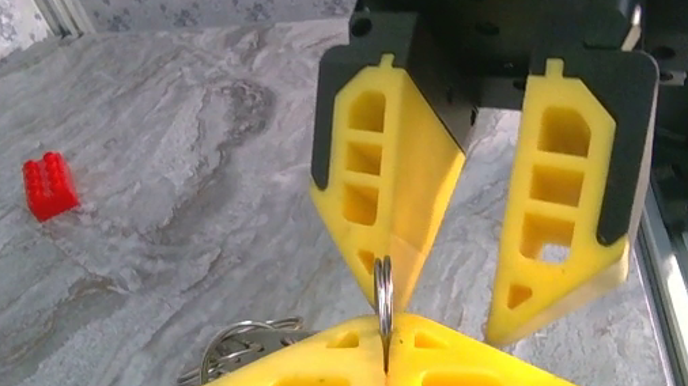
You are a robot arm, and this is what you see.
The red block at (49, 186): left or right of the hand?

left

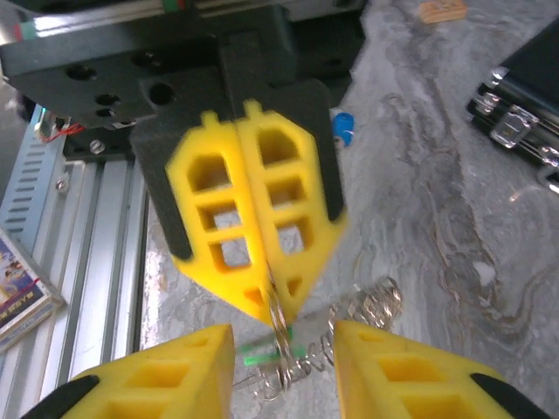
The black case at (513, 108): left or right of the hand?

right

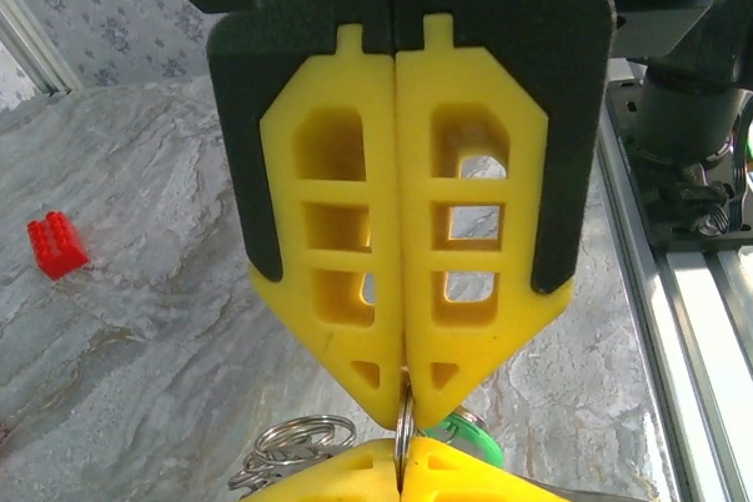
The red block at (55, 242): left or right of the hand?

left

